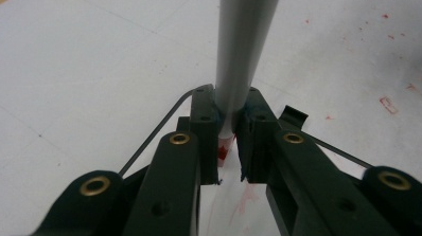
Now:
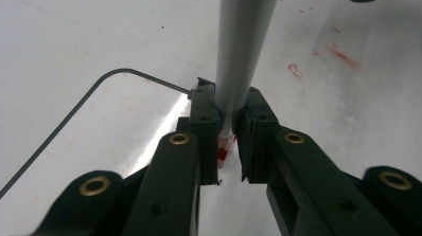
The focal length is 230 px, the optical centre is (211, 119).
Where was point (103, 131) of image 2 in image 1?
hidden
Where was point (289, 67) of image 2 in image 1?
[381, 100]
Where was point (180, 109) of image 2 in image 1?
hidden
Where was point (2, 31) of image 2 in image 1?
[87, 38]
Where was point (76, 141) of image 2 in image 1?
hidden
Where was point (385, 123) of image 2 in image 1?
out of view
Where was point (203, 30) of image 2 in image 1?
[284, 51]
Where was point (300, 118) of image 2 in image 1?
[397, 161]
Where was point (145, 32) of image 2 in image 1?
hidden
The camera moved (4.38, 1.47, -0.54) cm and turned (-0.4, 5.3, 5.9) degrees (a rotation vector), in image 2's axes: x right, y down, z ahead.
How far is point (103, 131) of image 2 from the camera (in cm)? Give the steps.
Same point in image 1: hidden, so can't triangulate
Estimated depth: about 14.8 cm
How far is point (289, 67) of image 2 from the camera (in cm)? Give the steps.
Same point in image 1: (381, 100)
Lens distortion: small
With the camera's turn undone = (381, 100) rotated by (0.4, -5.3, -5.9) degrees = (348, 84)
Parallax in x = 348 - 289 = 59 px
Pixels from centre = 348 - 211 = 137 px
Depth = (focal length * move right - pixels from centre * move ahead) / parallax = (230 * 4.38 - 137 * (-0.54)) / 59 = (1007.4 - (-73.98)) / 59 = 1081.38 / 59 = 18.3 cm
